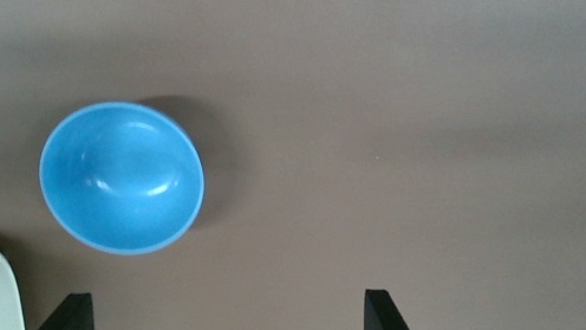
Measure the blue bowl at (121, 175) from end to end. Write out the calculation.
Physical size ≈ 13.3 cm
Opposite edges: (40, 178), (203, 178)
Size in the image = 203 - 40 = 163 px
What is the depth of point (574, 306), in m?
0.486
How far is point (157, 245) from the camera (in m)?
0.393
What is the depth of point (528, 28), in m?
0.401
